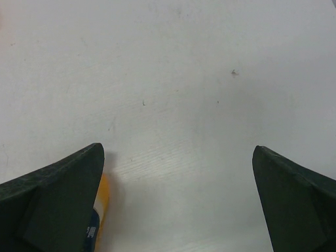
Prompt: Which way is the blue-labelled bottle at (99, 223), left or right of the gripper jaws?
Response: left

Prompt: Going 6cm along the direction the fingers point: short of the blue-labelled bottle at (99, 223) still?
Response: no

